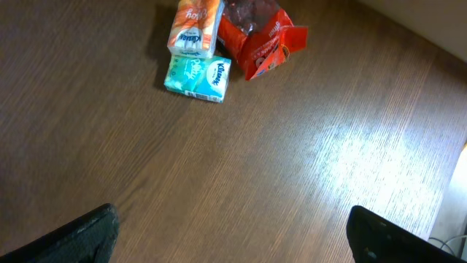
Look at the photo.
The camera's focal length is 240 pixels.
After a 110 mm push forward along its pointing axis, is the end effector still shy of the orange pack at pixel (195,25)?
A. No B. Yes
B.
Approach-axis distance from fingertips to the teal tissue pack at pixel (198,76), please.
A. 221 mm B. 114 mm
A.
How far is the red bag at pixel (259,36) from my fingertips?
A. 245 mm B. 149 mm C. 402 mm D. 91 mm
A.
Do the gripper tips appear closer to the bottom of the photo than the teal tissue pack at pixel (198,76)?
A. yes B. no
A.
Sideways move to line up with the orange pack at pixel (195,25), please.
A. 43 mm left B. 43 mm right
A.
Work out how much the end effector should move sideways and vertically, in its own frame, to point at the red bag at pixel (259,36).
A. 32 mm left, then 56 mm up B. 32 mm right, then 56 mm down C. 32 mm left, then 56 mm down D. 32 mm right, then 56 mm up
D.
